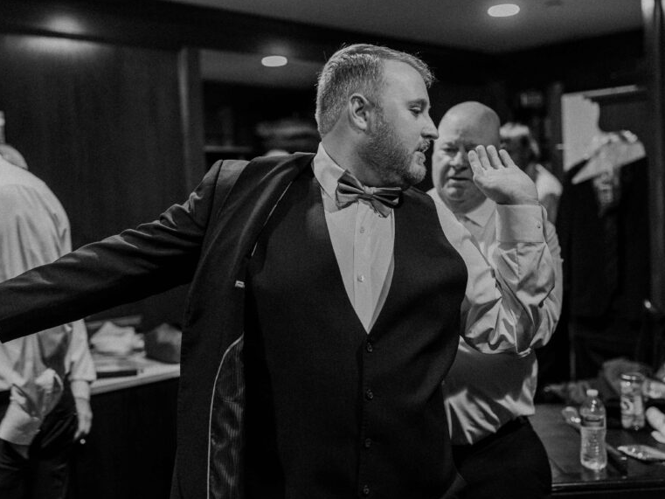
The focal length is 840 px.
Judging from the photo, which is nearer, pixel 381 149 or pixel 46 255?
pixel 381 149

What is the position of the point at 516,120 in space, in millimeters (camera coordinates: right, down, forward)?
(1185, -835, 5433)

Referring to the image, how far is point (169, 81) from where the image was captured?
414 centimetres

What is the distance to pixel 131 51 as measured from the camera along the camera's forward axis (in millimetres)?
3988

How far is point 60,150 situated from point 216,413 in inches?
104

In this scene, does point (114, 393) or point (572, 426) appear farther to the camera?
point (114, 393)

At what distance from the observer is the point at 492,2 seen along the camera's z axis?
427 centimetres

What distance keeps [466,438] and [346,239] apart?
688 mm

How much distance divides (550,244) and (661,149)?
1597 mm

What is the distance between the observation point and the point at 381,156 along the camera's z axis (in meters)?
1.59

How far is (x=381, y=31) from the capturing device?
4961mm

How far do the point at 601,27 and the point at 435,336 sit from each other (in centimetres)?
410

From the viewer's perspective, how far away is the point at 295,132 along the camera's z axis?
5.96m

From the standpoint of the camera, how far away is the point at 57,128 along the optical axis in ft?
12.3

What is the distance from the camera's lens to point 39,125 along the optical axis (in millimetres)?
3680

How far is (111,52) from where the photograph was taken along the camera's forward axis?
3914 millimetres

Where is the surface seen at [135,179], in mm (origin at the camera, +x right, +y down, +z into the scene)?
(-940, -334, 4021)

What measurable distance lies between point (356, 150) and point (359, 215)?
128mm

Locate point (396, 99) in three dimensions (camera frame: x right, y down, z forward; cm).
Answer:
(12, -28, 158)

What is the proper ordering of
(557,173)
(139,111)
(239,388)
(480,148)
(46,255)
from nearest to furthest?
(239,388) → (480,148) → (46,255) → (139,111) → (557,173)

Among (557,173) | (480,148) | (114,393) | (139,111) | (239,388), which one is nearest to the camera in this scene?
(239,388)

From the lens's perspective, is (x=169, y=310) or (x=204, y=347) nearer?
(x=204, y=347)

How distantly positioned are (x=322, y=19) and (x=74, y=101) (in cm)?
149
